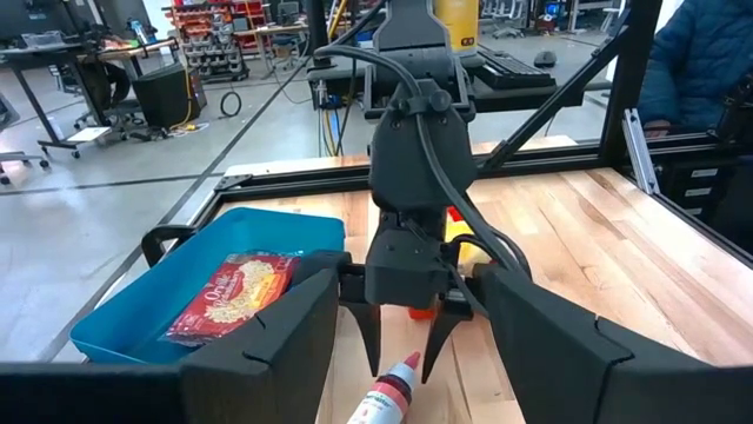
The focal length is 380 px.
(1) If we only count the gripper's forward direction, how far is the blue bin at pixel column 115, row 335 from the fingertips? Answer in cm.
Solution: 23.2 cm.
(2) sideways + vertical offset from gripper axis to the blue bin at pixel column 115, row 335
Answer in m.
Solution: Left by 0.288 m, then down by 0.197 m.
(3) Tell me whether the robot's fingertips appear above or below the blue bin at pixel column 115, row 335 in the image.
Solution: Above.
